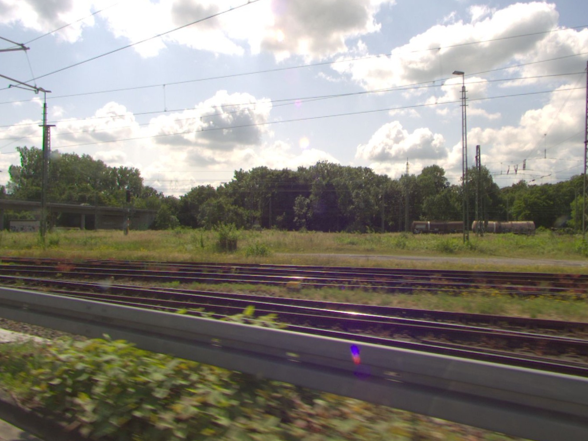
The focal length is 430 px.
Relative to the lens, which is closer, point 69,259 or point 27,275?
point 27,275

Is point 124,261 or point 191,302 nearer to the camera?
point 191,302

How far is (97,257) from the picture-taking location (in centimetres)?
2422

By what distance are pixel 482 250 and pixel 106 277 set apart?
23609 mm

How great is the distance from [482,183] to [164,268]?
4849 cm

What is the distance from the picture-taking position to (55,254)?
26026 millimetres

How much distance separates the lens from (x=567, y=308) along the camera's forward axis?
8.59 metres

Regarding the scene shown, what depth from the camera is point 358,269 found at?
18616 mm

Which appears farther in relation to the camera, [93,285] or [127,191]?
[127,191]

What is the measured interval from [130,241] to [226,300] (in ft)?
93.3

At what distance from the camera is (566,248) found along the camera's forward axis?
1091 inches

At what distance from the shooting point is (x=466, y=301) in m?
9.64

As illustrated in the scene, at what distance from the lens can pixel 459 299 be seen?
32.5ft

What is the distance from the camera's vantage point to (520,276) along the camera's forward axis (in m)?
16.5

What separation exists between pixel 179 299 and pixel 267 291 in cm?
236

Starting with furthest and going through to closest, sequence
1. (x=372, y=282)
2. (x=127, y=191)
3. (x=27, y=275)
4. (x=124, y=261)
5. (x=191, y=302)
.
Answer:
(x=127, y=191) > (x=124, y=261) > (x=27, y=275) > (x=372, y=282) > (x=191, y=302)

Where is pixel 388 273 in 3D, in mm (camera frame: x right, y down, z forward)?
(3699, 1998, 16682)

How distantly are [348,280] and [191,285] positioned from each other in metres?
4.89

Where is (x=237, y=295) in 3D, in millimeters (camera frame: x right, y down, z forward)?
(-1339, 1731, 10585)

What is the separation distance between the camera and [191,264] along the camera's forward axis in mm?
19673

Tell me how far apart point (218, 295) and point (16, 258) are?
57.1ft

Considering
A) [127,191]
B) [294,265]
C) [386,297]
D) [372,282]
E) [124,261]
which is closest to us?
[386,297]

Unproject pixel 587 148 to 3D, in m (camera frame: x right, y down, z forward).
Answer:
(19.37, -4.57, 27.40)
